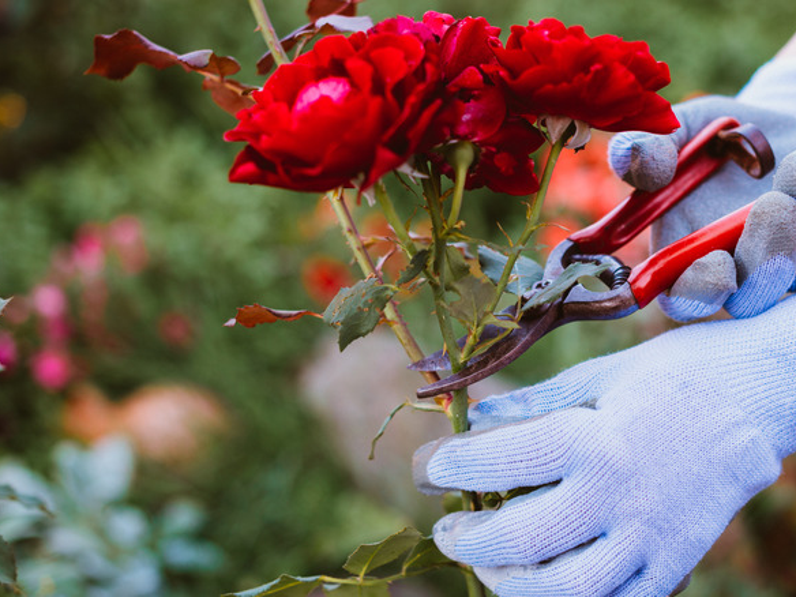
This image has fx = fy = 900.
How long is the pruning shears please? 21.2 centimetres
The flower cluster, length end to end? 16.4 centimetres
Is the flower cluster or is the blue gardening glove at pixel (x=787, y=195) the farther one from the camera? the blue gardening glove
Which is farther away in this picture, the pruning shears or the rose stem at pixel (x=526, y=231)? the pruning shears
